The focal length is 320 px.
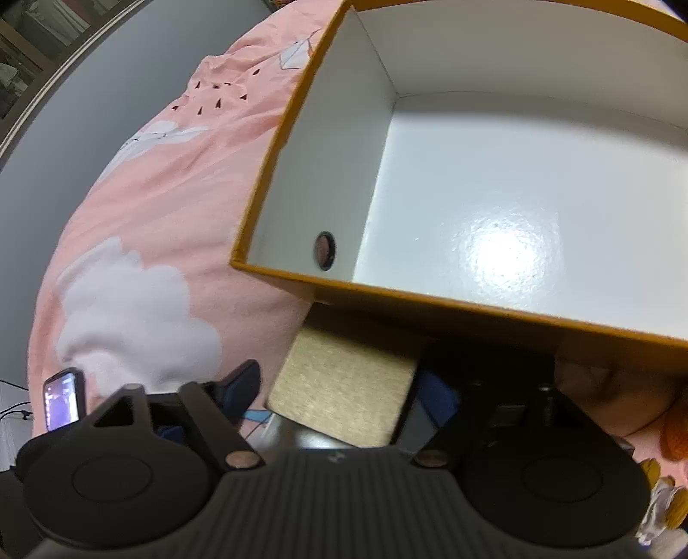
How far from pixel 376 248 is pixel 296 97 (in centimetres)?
11.2

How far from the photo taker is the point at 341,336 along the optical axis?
0.484 feet

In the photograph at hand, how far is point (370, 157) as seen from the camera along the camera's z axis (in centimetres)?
22.4

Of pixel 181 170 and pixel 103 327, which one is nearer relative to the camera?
pixel 103 327

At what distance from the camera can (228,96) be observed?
1.222 ft

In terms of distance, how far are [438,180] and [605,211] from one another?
126 millimetres

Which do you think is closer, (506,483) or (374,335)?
(506,483)

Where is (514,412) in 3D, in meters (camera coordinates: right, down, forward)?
(0.050, 0.034, 0.076)

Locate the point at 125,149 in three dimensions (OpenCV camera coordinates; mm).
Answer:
(-299, -199, 352)

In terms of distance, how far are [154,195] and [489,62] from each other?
0.30 meters

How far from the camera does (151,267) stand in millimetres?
174

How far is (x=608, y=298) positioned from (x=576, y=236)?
0.148ft

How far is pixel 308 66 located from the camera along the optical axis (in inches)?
5.77

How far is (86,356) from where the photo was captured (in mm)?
158

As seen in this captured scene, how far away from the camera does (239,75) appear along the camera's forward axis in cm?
38.0

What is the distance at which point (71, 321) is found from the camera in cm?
17.0

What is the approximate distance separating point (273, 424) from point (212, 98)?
43.6cm

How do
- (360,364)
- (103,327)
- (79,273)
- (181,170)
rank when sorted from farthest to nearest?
1. (181,170)
2. (79,273)
3. (103,327)
4. (360,364)

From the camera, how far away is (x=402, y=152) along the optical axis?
9.12 inches

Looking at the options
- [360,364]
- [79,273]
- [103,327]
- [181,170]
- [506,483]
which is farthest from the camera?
[181,170]

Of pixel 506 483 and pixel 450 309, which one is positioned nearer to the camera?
pixel 506 483

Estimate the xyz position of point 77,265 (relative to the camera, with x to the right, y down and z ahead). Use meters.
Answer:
(-0.198, -0.019, 0.187)

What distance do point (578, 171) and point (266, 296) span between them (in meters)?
0.23
